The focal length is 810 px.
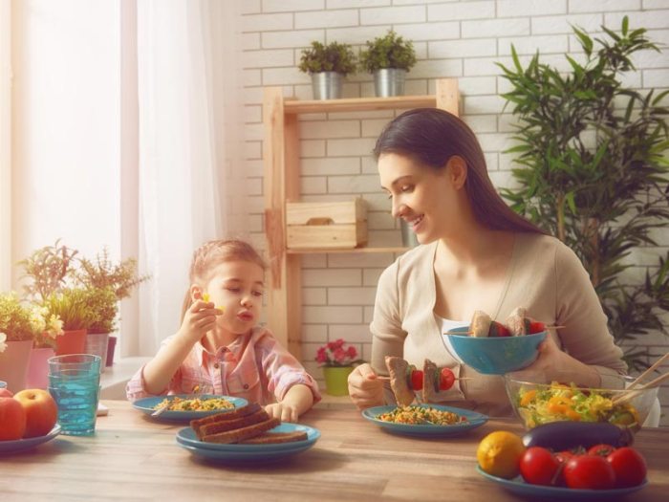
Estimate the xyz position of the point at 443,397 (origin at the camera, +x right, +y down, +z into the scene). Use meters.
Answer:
(0.29, 0.39, 2.13)

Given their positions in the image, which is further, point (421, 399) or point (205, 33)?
point (205, 33)

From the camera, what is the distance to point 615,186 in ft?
12.7

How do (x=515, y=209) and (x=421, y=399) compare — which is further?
(x=515, y=209)

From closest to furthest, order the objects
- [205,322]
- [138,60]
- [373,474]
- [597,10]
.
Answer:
[373,474] → [205,322] → [138,60] → [597,10]

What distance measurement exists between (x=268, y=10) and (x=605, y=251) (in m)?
2.20

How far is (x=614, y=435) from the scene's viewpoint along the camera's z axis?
1242mm

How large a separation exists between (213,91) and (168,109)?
19.4 inches

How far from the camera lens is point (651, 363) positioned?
13.5ft

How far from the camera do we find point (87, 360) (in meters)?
1.67

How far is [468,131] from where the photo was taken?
226cm

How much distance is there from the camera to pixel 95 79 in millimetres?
3490

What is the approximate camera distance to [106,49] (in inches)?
138

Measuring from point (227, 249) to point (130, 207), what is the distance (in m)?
1.34

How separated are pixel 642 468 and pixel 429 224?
3.65ft

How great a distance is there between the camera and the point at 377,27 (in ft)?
14.2

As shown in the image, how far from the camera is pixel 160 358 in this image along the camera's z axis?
81.7 inches

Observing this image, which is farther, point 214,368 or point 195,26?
point 195,26

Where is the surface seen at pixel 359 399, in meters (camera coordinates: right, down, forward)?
(0.06, 0.35, 1.90)

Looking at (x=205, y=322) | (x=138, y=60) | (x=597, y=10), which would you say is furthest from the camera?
(x=597, y=10)

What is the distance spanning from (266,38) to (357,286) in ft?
4.75

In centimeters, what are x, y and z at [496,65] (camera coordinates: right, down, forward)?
(85, -97, 423)

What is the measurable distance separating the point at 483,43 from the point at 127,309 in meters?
2.26
